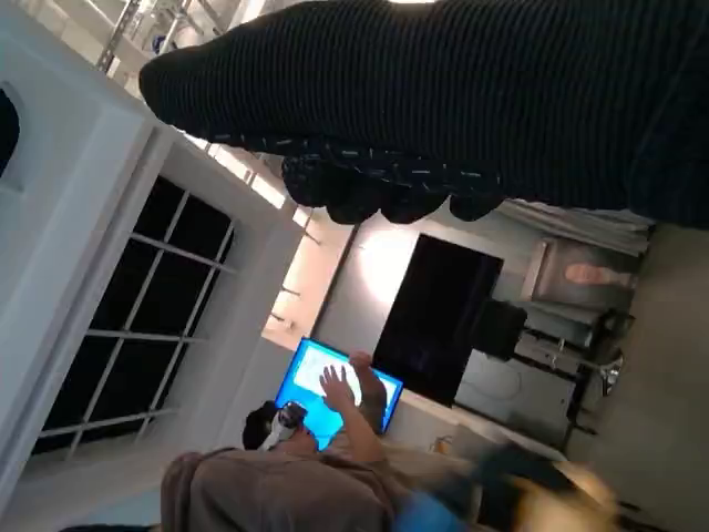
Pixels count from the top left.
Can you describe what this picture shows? A tilted view of a room where a person in brownish clothing holds a hand up near a bright blue screen, with a dark ribbed, glove-like shape across the top.
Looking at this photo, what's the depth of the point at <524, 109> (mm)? Approximately 63 mm
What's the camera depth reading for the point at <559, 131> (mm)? Approximately 62 mm
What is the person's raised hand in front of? The lit blue screen
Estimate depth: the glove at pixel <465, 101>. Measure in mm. Approximately 65 mm
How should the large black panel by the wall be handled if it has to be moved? Hold it by the edges, keep it steady
